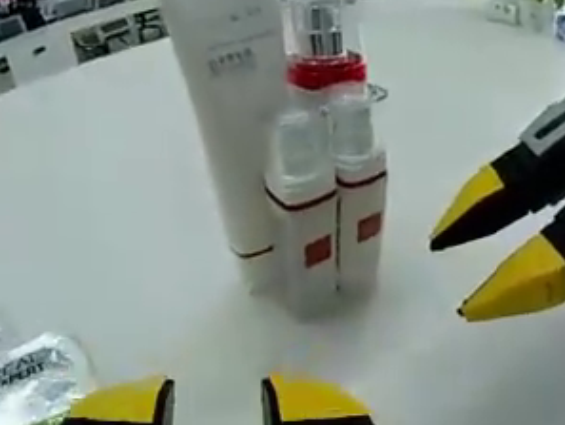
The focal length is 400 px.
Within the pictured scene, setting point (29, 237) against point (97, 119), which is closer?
point (29, 237)

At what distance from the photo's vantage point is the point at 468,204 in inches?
6.89

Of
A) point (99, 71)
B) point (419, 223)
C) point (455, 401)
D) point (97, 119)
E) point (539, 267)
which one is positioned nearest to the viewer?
point (539, 267)

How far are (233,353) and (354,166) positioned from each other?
0.116m

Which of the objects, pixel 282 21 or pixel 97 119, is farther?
pixel 97 119

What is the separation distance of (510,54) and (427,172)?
506 millimetres

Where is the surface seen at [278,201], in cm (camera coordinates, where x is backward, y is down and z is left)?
(-18.6, -0.5, 0.2)

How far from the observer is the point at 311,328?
0.706 ft

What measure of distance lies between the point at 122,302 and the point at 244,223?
100 millimetres

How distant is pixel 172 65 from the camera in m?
0.698

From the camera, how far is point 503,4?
0.895 m

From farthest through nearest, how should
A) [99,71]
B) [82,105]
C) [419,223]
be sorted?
[99,71]
[82,105]
[419,223]

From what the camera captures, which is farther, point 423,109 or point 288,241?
point 423,109

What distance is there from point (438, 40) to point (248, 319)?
0.712 meters

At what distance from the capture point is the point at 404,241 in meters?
0.266

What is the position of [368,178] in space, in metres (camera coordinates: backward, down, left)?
(-0.191, -0.016, -0.042)

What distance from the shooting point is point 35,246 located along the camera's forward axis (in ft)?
0.950

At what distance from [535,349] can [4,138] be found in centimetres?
69.5

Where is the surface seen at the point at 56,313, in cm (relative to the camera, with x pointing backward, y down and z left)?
(-23.2, 7.0, 14.9)

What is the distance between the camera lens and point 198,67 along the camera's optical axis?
0.539ft

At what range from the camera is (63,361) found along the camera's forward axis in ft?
0.660

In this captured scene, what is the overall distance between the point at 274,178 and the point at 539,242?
0.119 meters

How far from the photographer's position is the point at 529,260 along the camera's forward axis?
0.437ft
